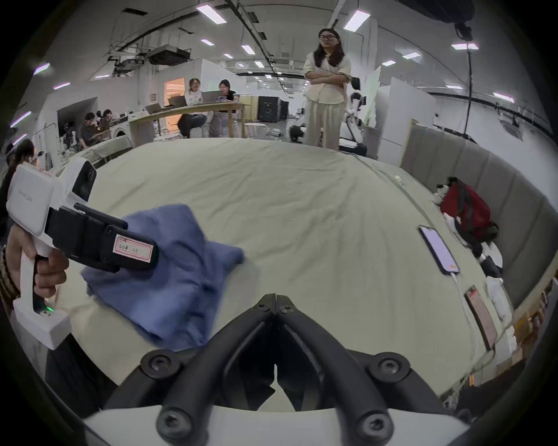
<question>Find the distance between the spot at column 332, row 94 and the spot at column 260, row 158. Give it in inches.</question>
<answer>42 inches</answer>
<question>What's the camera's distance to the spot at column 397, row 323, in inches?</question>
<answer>6 inches</answer>
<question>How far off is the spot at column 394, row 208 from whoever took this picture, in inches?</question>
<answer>16 inches</answer>
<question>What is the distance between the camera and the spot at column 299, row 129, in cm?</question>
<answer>316 centimeters</answer>
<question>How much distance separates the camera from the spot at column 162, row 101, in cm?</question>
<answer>441 centimeters</answer>
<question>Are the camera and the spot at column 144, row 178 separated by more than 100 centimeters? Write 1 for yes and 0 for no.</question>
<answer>0</answer>
